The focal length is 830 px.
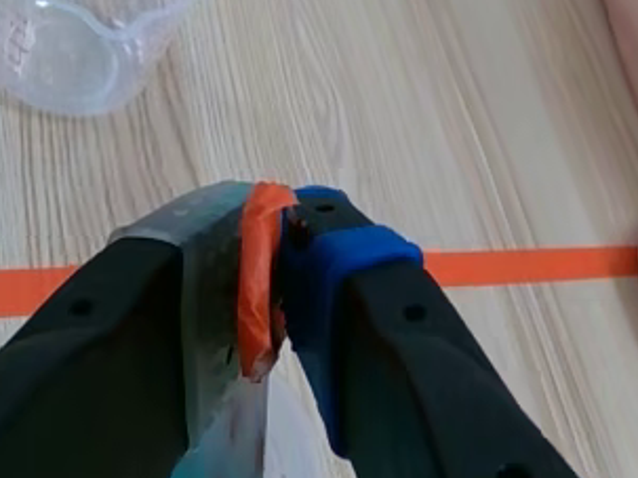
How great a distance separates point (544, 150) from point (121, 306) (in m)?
0.448

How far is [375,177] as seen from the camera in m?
0.437

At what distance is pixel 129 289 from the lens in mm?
95

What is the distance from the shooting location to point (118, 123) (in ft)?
1.264

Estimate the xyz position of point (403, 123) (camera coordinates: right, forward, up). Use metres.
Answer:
(0.048, 0.463, 0.066)

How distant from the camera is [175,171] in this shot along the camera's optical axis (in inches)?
15.25

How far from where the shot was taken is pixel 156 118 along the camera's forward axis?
1.296 feet

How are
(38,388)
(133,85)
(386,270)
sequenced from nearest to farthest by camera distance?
1. (38,388)
2. (386,270)
3. (133,85)

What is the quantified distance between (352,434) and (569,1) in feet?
1.816

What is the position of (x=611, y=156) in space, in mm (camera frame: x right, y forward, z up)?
(192, 532, 54)

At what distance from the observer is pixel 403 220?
432 mm

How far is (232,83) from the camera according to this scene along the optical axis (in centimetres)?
42.4

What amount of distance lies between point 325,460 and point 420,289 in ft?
0.896

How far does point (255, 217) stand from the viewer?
0.117 metres

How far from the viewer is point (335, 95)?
0.451 meters

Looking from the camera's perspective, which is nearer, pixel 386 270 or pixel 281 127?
pixel 386 270

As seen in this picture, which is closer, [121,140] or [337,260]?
[337,260]

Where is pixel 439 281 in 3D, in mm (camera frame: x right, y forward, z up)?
(62, 425, -21)

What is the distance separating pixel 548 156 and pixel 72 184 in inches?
11.37

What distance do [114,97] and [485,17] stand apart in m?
0.279

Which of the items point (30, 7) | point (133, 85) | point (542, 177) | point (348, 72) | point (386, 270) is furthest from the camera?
point (542, 177)

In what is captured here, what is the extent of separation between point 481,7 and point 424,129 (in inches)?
5.03
